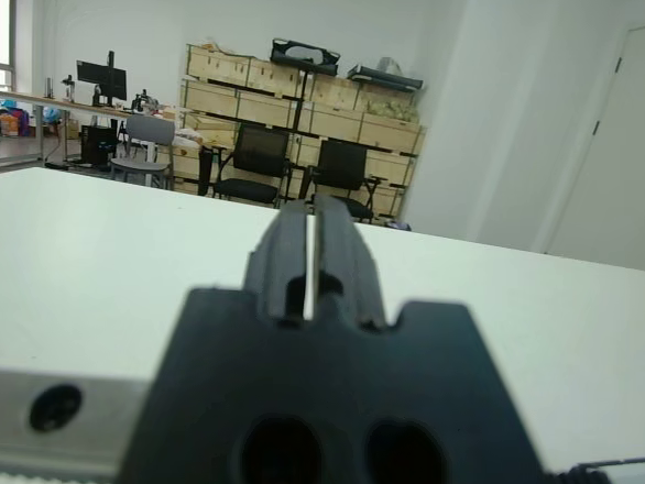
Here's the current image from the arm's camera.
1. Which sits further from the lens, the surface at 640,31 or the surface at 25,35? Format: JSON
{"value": "surface at 25,35"}
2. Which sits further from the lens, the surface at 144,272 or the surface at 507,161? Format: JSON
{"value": "surface at 507,161"}
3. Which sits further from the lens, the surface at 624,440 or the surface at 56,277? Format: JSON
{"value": "surface at 56,277"}
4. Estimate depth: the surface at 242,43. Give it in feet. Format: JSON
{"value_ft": 10.1}
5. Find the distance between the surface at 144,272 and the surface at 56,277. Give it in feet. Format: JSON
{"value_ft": 0.2}
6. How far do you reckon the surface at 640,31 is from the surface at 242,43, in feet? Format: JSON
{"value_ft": 10.7}
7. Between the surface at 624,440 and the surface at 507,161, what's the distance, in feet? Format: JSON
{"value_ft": 10.0}
